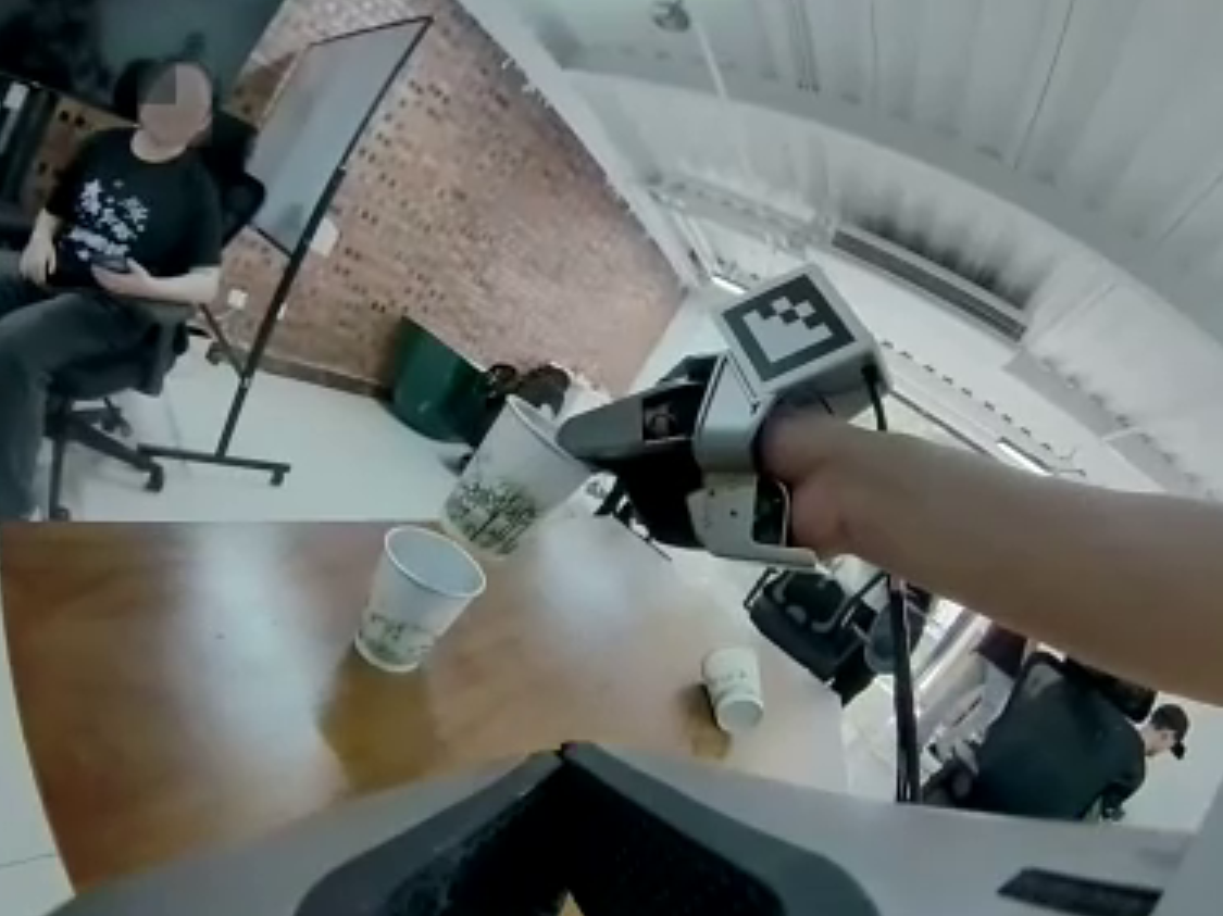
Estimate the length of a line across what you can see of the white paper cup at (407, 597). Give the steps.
Physical size ≈ 6.1 cm
Edge pixels: (375, 571), (446, 629)
Size in pixels = √((446 − 375)² + (629 − 571)²) = 92 px
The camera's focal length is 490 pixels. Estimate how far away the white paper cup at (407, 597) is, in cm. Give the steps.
Depth = focal length × physical size ÷ size in pixels = 490 × 6.1 ÷ 92 = 32.5 cm
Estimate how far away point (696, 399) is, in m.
0.26
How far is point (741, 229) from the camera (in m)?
3.62
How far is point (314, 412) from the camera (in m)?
2.54
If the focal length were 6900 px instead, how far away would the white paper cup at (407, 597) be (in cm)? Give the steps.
Depth = focal length × physical size ÷ size in pixels = 6900 × 6.1 ÷ 92 = 457.5 cm
